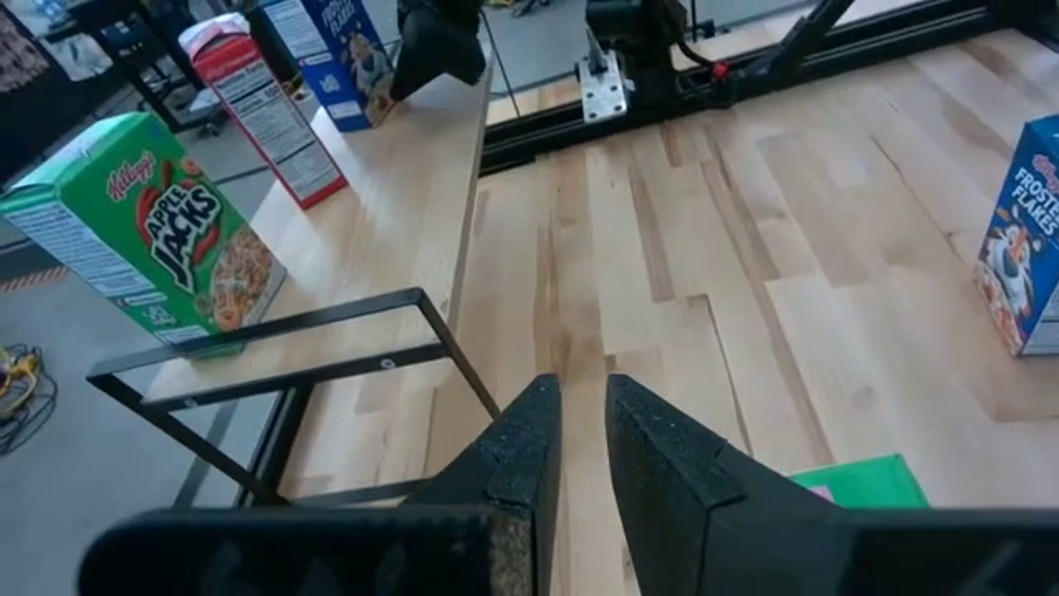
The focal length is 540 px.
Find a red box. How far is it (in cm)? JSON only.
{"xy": [222, 50], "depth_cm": 34.0}
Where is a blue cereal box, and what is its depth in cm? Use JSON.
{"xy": [325, 30], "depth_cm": 42.2}
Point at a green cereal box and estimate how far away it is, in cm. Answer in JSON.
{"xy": [119, 206], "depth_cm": 25.8}
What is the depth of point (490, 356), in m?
0.455
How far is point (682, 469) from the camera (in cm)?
6.7
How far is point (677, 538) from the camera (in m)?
0.067
